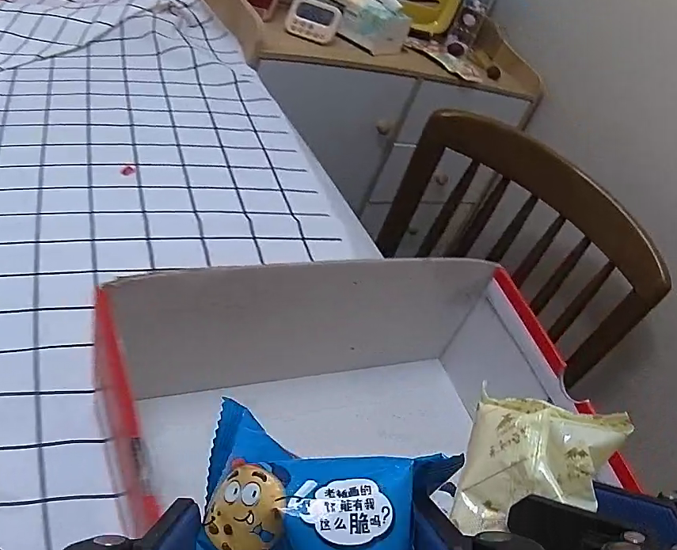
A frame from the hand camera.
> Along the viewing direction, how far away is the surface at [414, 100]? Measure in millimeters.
985 mm
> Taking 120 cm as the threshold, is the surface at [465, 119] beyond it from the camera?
no
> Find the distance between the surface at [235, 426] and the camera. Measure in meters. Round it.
0.15 m
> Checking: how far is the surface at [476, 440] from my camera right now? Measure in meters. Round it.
0.21 m
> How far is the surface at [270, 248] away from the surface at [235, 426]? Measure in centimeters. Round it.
38 cm
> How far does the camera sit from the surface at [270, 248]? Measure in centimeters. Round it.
52 cm
